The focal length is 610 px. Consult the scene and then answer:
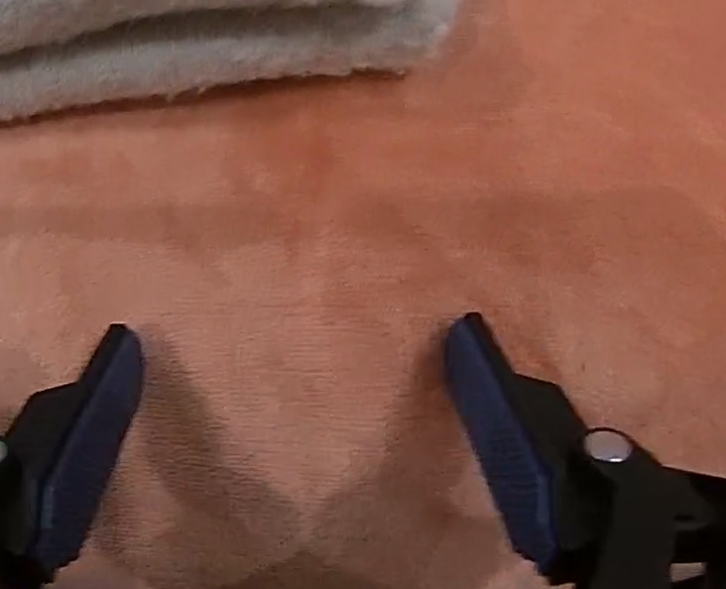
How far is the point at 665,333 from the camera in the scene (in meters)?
0.120

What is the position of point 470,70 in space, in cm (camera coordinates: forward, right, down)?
(14.1, 2.7, -5.3)

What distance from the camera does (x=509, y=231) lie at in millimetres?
128

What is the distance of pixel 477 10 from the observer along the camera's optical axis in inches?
5.81

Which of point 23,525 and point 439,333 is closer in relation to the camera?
point 23,525

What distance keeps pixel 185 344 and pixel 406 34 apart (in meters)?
0.083

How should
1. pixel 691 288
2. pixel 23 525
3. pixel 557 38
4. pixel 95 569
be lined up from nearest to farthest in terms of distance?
pixel 23 525 → pixel 95 569 → pixel 691 288 → pixel 557 38

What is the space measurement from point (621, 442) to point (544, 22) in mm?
113

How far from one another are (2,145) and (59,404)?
0.085 meters

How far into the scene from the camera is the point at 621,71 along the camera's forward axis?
14.2 cm

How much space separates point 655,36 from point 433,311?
103mm

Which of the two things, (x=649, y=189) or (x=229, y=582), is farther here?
(x=649, y=189)

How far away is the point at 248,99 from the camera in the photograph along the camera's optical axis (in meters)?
0.137

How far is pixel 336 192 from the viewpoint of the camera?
5.13 inches

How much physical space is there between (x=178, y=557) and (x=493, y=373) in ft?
0.213

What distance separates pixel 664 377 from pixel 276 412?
0.079 meters

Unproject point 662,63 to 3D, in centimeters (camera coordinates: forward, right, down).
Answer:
(14.3, 8.3, -5.7)

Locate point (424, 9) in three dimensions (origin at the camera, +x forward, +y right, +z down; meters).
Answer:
(0.129, 0.015, -0.064)

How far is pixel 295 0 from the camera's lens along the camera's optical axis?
122 mm

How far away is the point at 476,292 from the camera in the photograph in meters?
0.123

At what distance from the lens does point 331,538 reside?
0.105 metres

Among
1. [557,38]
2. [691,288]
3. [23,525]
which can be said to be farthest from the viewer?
[557,38]

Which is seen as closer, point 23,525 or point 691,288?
point 23,525
